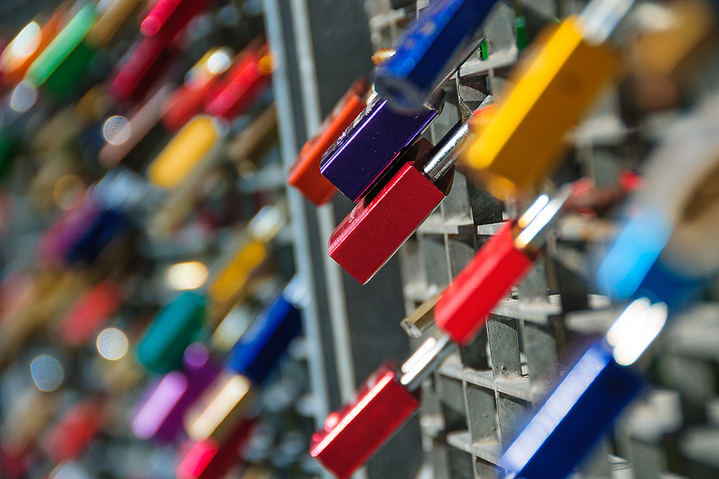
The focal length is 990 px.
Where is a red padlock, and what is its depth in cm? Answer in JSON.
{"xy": [399, 203], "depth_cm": 22.7}
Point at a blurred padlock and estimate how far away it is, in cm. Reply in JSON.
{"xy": [322, 144], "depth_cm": 26.8}
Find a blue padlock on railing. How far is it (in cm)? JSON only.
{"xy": [265, 340], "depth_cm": 36.1}
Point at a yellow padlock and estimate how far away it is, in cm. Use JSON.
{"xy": [542, 107], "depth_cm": 19.7}
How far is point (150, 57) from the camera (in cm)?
43.3
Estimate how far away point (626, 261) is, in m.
0.193
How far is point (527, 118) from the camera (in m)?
0.196
